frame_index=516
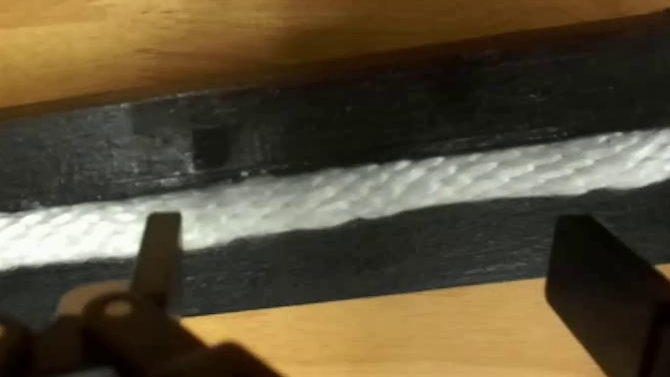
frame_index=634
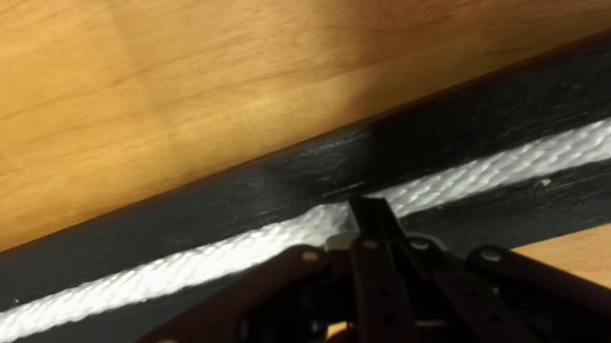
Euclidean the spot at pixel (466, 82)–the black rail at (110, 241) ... 17.3cm.
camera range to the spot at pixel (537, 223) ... 16.6cm.
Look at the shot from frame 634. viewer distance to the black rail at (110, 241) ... 19.4cm.
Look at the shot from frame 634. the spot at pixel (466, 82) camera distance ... 18.5cm.
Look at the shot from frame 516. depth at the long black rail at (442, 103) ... 19.0cm.
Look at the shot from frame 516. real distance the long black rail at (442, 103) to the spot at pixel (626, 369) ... 7.7cm.
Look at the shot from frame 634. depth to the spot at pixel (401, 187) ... 16.8cm.
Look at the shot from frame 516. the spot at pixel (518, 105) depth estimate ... 19.2cm.
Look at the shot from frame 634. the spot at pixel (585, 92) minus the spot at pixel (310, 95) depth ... -6.7cm.
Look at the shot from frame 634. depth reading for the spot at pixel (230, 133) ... 22.8cm.
